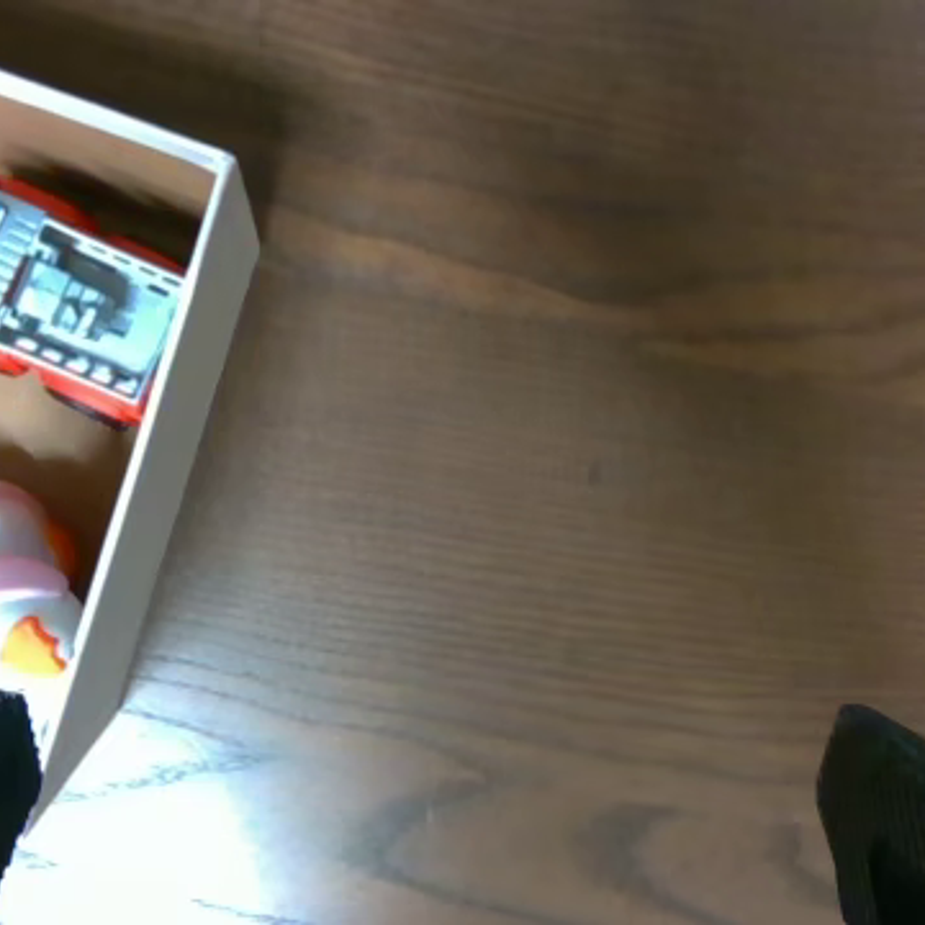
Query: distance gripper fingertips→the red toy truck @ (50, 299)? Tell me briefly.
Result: The gap between the jaw tips and the red toy truck @ (50, 299) is about 20.2 cm.
